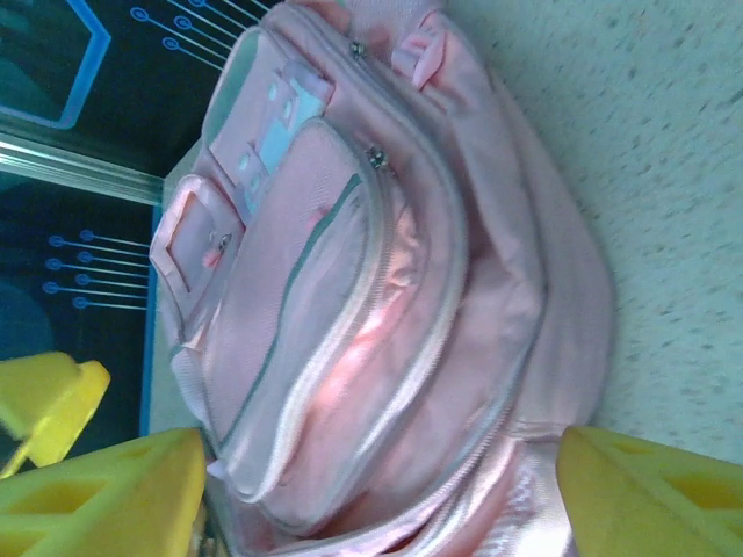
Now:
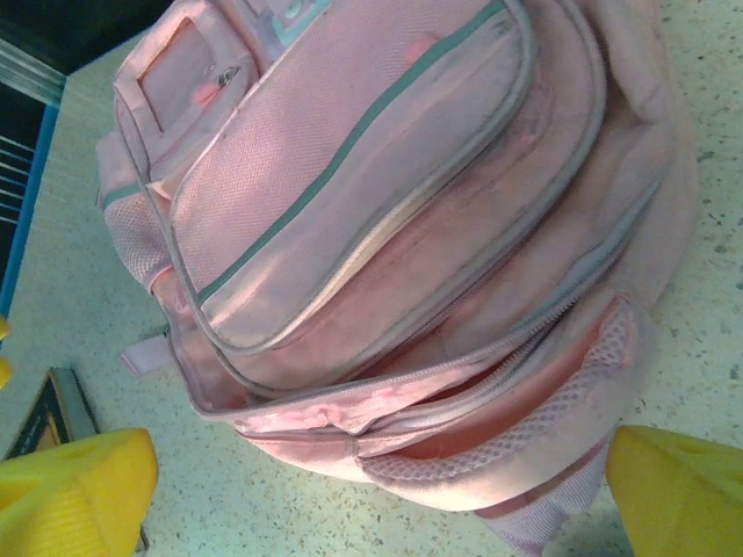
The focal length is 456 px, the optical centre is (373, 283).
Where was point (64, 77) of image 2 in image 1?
[162, 179]
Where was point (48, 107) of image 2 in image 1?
[155, 207]
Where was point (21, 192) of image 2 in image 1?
[145, 282]
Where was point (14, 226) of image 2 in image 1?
[145, 312]
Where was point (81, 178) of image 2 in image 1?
hidden
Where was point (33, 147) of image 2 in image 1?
[149, 244]
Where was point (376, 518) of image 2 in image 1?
hidden
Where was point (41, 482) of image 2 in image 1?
on the gripper
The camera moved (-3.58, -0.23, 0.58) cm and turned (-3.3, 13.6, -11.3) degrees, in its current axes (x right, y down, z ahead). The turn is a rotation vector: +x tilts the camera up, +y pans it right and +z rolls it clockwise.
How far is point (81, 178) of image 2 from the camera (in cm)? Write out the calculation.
In image 1: hidden, so can't triangulate
Depth by eye ~ 53.8 cm
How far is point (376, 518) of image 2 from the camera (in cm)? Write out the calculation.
In image 1: hidden, so can't triangulate
Depth by eye ~ 24.8 cm
